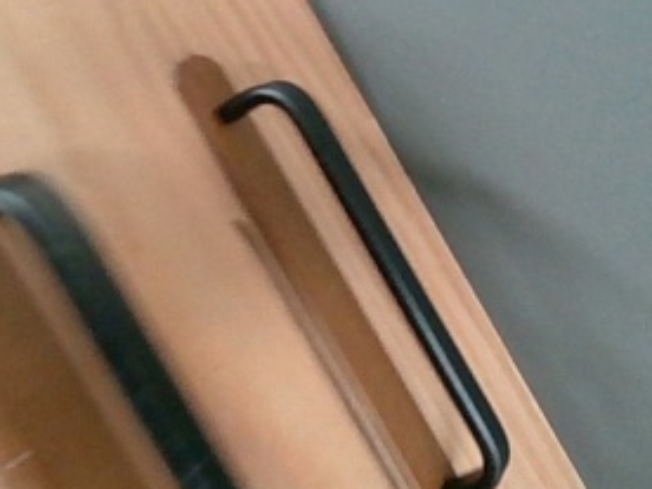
farther target (the spot at pixel [471, 398], the spot at pixel [102, 161]) ... The spot at pixel [471, 398]
which farther the spot at pixel [180, 90] or the spot at pixel [244, 383] ... The spot at pixel [180, 90]
far object the spot at pixel [596, 466] vs the spot at pixel [553, 10] ... The spot at pixel [596, 466]
the spot at pixel [112, 83] distance from lens ... 27.4 centimeters
point-to-point distance the spot at pixel [596, 466]–the spot at pixel [180, 90] ... 28.2 centimeters
dist the spot at pixel [553, 10] to the spot at pixel [112, 83] ... 20.8 centimeters
measured distance the spot at pixel [244, 383] to the spot at pixel [102, 161] ... 7.5 centimeters
